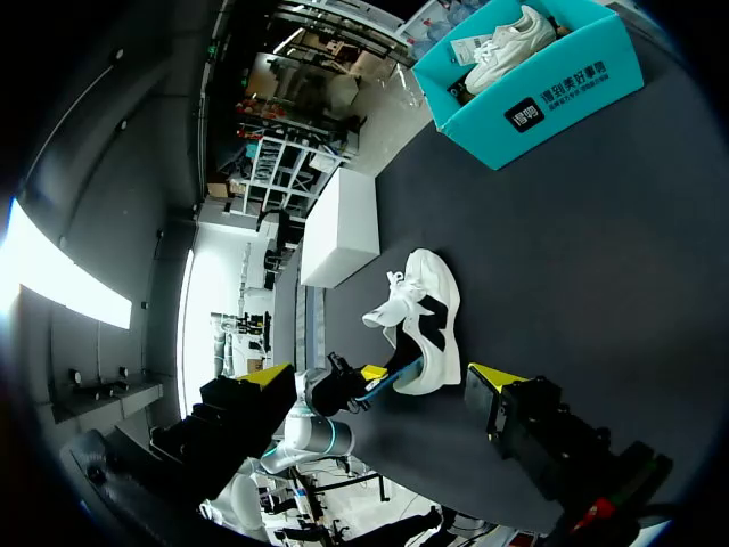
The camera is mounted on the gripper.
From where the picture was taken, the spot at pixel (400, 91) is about 2.35 m away.
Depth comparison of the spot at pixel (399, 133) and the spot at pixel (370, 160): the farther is the spot at pixel (370, 160).
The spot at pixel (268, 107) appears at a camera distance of 2.40 m.
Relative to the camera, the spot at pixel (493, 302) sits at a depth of 0.38 m.
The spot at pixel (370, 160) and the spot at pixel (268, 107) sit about 1.72 m from each other.
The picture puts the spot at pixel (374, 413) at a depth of 0.63 m.
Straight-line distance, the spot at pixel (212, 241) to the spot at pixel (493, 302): 5.22 m.
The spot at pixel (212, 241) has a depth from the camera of 3.99 m.
